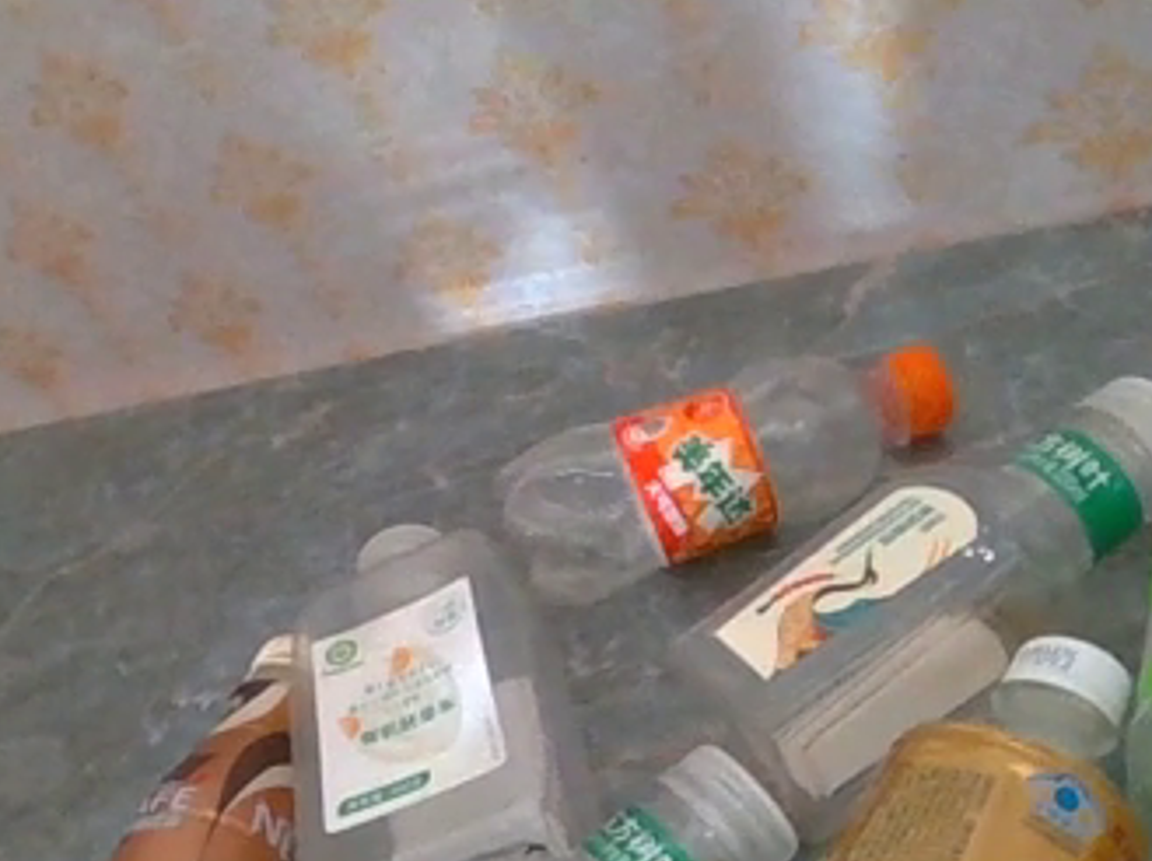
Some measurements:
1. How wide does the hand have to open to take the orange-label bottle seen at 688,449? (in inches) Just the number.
1.6
